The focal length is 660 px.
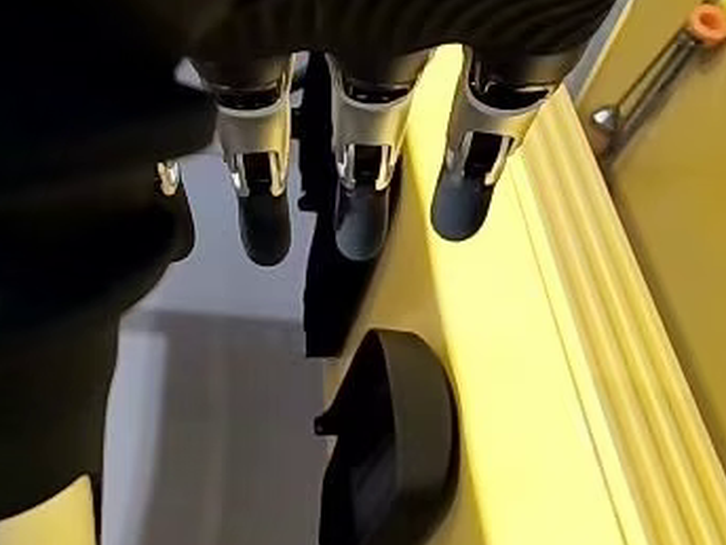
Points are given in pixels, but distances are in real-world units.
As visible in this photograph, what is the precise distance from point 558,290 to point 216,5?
0.211 meters

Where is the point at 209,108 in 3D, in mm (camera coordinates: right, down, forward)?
(-14, -15, 64)

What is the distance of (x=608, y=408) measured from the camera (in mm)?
217

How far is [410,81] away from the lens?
14.0cm

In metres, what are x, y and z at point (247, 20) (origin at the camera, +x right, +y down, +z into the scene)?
(-0.014, -0.030, 0.084)

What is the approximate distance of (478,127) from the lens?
0.141 metres

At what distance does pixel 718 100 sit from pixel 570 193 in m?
0.463

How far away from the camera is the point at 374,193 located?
17.7 cm

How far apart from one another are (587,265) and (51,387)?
231 millimetres

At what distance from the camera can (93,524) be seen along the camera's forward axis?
0.070 metres

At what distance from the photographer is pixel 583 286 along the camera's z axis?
0.824ft

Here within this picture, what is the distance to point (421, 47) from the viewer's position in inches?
3.61

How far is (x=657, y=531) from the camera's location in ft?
0.632

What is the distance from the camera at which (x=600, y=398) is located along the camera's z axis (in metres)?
0.219

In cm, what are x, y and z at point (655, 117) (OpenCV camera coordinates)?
(29.9, -15.5, 73.6)
